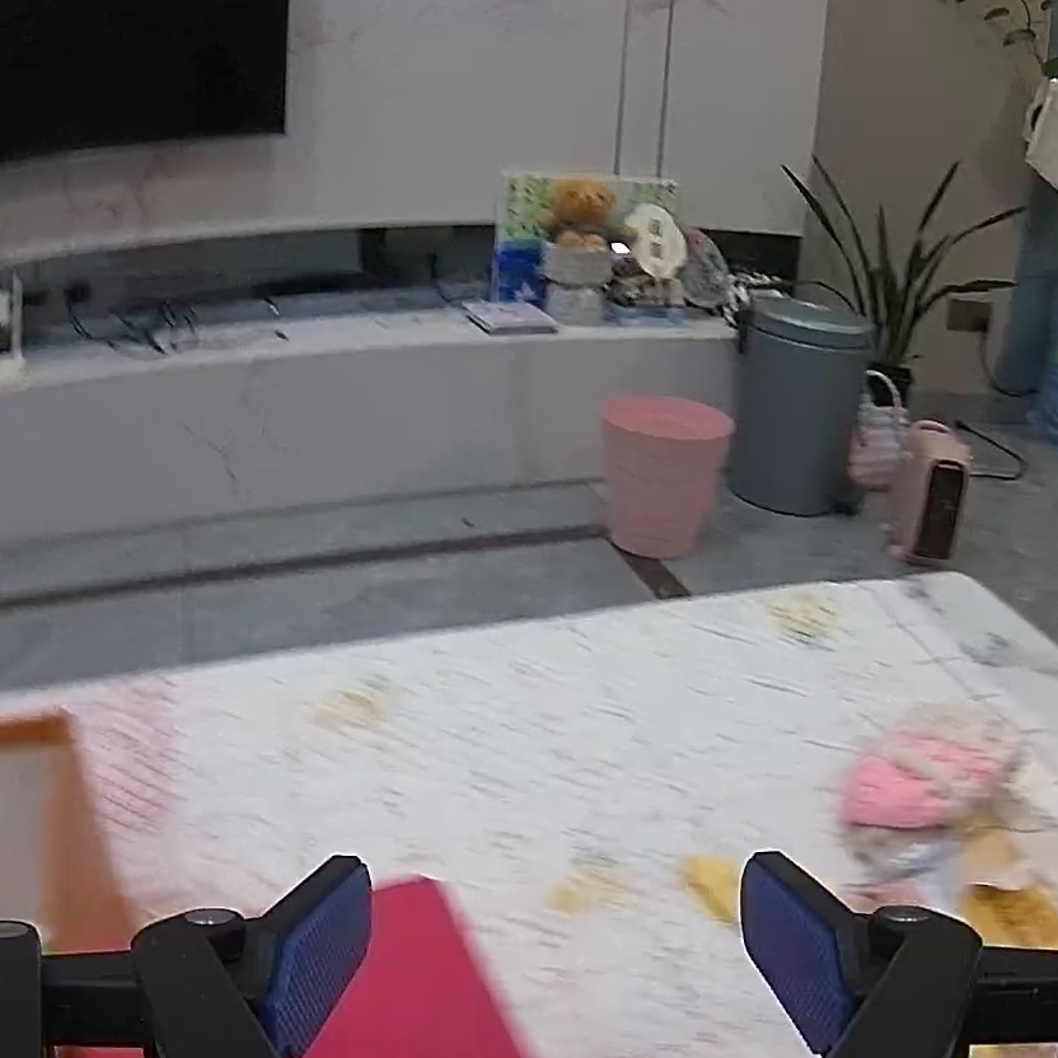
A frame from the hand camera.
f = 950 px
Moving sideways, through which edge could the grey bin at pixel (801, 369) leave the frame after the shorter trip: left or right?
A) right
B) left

A)

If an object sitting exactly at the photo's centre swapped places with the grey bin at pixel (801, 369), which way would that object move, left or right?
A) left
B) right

B)

